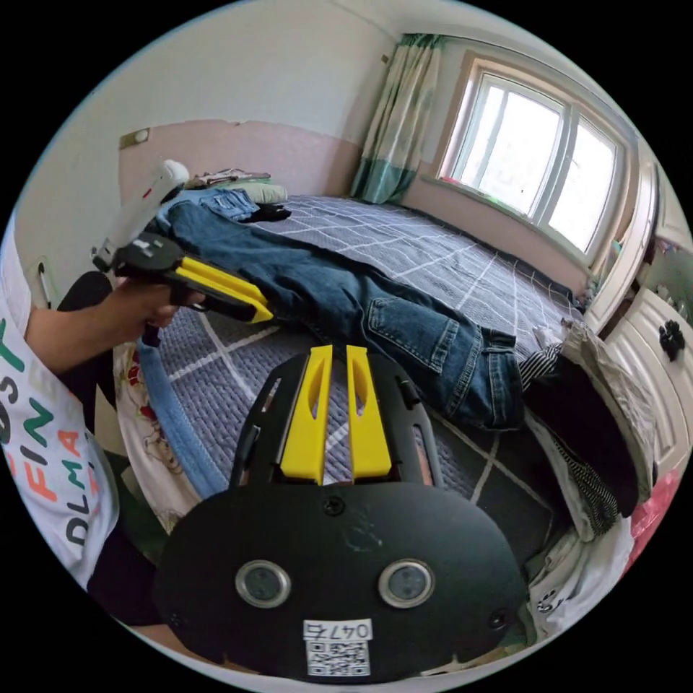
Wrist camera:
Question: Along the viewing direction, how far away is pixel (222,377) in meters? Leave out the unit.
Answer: 0.255

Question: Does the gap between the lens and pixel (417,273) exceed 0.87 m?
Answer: no

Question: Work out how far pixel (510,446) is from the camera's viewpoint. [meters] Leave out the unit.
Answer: 0.262

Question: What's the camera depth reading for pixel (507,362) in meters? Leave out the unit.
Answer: 0.265

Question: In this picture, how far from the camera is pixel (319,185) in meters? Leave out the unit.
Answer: 1.666

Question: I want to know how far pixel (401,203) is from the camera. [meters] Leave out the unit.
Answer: 1.956

